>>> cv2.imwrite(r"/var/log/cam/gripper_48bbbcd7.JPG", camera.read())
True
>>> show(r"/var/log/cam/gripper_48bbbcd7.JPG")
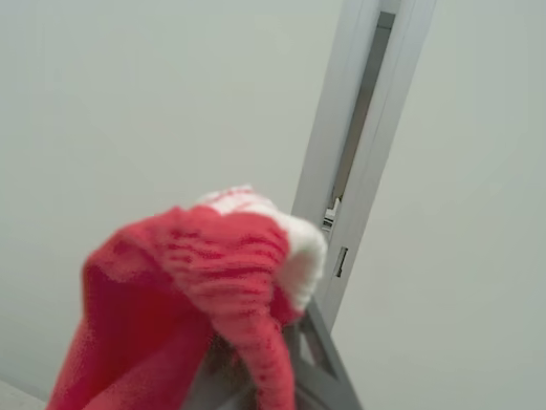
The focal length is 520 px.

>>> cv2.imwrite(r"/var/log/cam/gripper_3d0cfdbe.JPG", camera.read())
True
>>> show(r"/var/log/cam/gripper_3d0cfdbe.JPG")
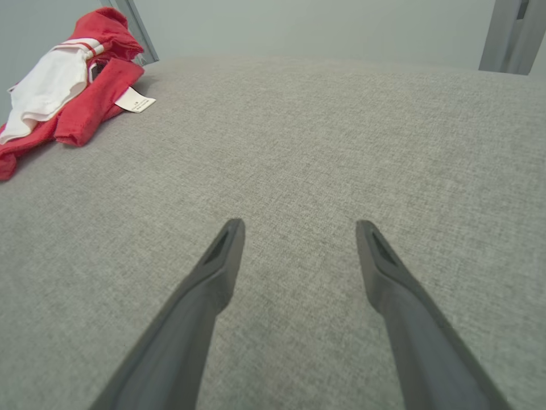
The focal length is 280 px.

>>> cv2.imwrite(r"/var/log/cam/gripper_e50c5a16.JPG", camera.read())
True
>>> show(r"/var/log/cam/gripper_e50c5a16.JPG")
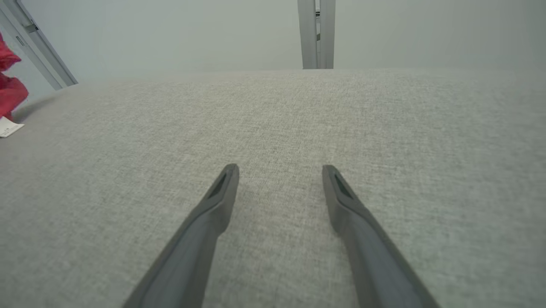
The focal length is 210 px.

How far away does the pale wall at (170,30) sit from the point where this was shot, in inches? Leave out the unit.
23.0

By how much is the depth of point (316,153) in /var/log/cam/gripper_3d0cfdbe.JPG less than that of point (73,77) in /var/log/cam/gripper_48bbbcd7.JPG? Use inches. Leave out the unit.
18.6

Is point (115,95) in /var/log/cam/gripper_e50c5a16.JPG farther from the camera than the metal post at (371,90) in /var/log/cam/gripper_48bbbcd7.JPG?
No.

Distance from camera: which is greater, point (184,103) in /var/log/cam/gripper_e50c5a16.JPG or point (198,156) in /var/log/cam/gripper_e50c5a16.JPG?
point (184,103) in /var/log/cam/gripper_e50c5a16.JPG

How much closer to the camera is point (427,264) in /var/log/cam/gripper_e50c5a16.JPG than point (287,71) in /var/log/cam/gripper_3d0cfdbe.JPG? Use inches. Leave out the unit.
8.3

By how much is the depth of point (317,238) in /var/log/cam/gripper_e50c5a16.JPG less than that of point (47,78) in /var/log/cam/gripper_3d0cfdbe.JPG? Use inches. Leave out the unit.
8.3

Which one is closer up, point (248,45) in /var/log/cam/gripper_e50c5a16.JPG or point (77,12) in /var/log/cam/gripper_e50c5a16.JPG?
point (248,45) in /var/log/cam/gripper_e50c5a16.JPG

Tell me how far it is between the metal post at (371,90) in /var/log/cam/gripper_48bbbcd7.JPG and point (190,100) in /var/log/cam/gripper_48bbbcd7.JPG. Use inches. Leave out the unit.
7.9

